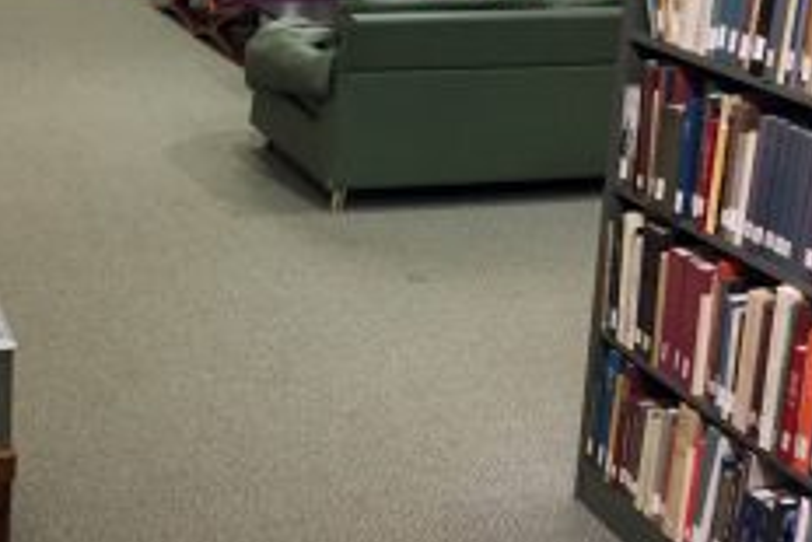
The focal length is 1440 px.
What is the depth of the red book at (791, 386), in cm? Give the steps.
Opposite edges: (800, 331), (782, 455)
Actual span ≈ 23.5 cm
Span in pixels = √((800 − 782)² + (455 − 331)²) = 125 px
Depth = focal length × actual span / span in pixels = 1440 × 23.5 / 125 = 270.7 cm
